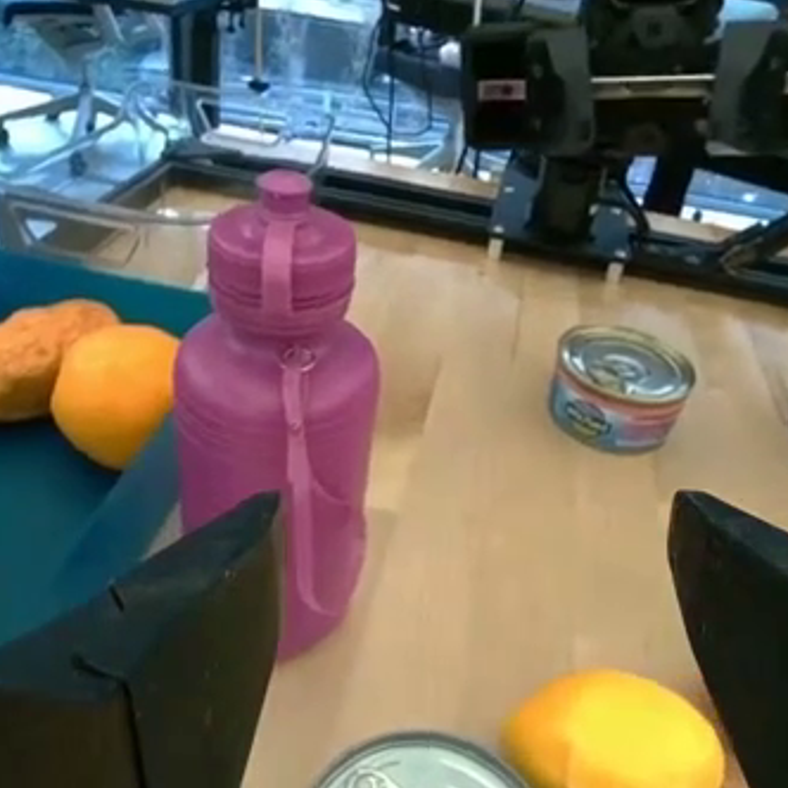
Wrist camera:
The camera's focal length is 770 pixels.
The camera sees the can near (620,385) at a depth of 0.459m.
The true width of the can near (620,385) is 0.075m.
The z-distance from the camera to the purple bottle near (278,371) is 0.248m.
